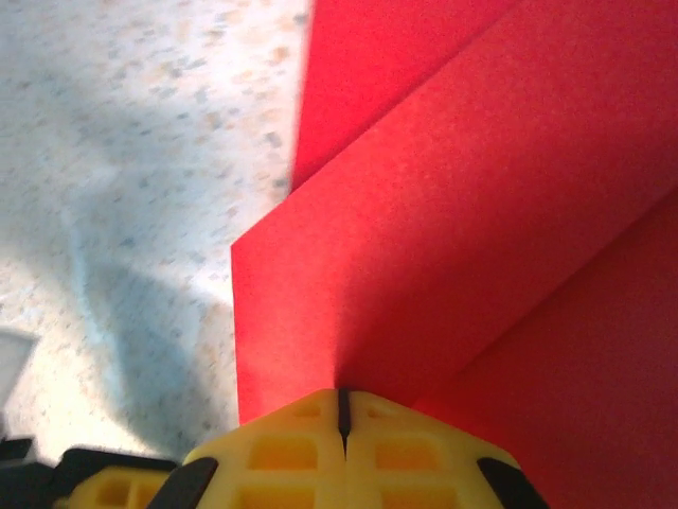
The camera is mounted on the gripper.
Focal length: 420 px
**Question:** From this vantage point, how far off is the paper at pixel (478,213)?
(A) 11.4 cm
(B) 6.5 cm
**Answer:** B

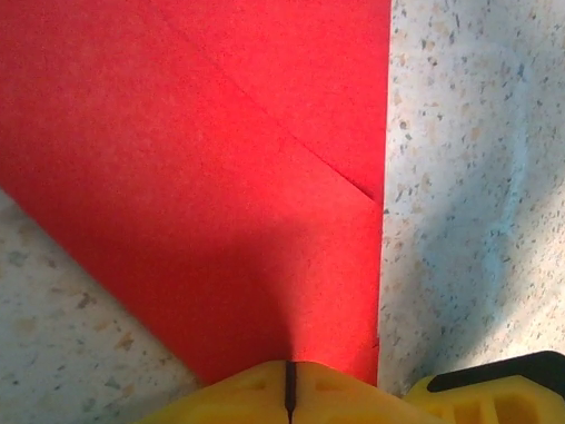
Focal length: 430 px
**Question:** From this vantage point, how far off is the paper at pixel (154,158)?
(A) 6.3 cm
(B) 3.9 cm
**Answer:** A

